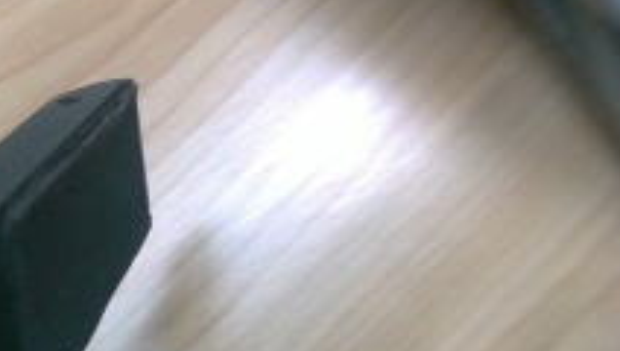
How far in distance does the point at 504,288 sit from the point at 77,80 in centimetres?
10.0

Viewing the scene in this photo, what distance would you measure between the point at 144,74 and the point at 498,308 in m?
0.090

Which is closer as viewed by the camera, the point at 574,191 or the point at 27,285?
the point at 27,285

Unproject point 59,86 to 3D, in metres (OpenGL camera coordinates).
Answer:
(-0.054, 0.020, -0.140)

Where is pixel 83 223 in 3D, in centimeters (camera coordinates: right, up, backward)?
(-2.8, -0.6, -8.3)

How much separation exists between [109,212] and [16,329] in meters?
0.023

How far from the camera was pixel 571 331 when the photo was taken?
124 millimetres

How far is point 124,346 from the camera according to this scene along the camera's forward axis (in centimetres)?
12.2

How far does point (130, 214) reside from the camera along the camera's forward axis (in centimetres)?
9.7

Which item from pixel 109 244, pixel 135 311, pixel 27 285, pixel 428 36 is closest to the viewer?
pixel 27 285

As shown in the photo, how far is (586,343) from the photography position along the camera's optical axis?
0.405 feet

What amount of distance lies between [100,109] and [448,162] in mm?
75

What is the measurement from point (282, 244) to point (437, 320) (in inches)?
1.33

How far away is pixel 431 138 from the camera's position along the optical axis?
0.137 m

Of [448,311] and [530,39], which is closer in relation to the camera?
[448,311]

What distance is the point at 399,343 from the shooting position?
4.85 inches

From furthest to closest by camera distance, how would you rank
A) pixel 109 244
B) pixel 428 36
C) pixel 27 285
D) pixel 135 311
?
pixel 428 36 > pixel 135 311 > pixel 109 244 > pixel 27 285

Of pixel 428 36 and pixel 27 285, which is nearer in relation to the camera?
pixel 27 285

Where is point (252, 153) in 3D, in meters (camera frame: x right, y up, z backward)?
(-0.012, 0.005, -0.135)

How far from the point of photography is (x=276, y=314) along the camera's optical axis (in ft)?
0.409

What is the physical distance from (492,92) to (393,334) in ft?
0.192

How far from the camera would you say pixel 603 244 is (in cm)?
13.0

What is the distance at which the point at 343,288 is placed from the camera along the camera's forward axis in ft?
0.415
